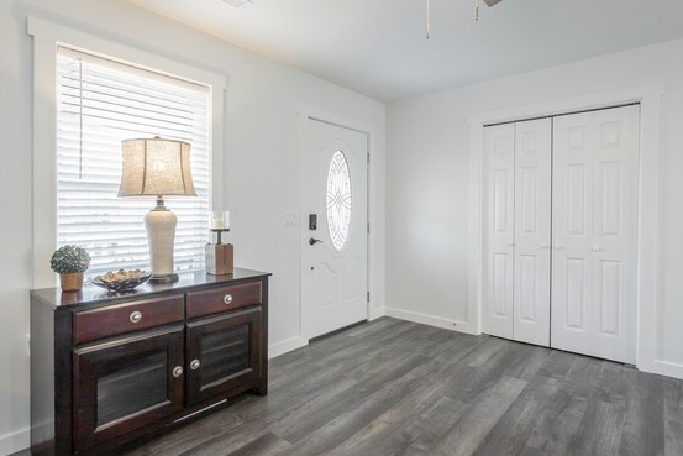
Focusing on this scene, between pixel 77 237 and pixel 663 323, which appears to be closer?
pixel 77 237

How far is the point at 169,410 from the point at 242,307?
2.19ft

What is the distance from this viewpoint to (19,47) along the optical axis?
2050 millimetres

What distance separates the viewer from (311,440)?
2110 millimetres

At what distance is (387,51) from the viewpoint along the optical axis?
10.1 ft

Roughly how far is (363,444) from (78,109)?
8.09 ft

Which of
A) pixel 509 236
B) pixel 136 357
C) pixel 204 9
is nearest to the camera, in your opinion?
pixel 136 357

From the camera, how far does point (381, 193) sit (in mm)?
4512

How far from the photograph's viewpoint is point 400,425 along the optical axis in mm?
2243

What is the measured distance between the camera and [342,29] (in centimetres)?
273

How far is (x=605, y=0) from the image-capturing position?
7.57ft

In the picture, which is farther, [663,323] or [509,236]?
[509,236]

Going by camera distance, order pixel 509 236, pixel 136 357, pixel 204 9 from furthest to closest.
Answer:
pixel 509 236 > pixel 204 9 > pixel 136 357

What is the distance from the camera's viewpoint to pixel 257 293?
2.57 m

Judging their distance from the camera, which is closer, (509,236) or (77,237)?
(77,237)

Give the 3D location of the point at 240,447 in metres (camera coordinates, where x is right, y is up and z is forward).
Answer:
(-0.52, -1.14, 2.05)

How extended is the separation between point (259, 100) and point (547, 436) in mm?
3026

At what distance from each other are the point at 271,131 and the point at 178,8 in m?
1.08

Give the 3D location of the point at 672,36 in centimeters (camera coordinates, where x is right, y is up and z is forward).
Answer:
(240, 138, 274)

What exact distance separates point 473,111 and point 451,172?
0.63 m

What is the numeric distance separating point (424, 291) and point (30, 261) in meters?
3.37

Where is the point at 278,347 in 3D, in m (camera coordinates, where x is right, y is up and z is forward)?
(-0.54, -1.02, 3.36)

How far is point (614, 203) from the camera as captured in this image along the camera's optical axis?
10.2 feet
